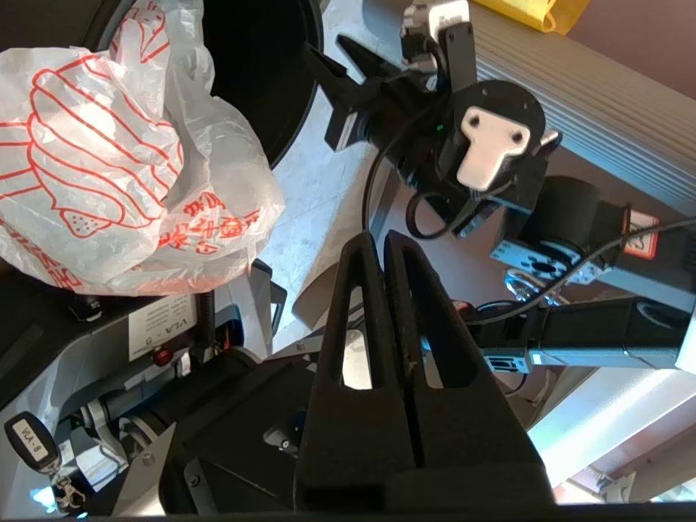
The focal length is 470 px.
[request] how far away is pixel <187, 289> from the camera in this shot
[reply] 451 millimetres
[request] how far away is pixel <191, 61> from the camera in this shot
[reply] 461 millimetres
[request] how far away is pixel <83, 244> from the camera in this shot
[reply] 351 millimetres
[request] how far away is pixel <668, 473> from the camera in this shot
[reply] 1285 millimetres
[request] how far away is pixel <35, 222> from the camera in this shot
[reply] 327 millimetres
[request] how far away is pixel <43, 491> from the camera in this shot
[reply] 541 millimetres
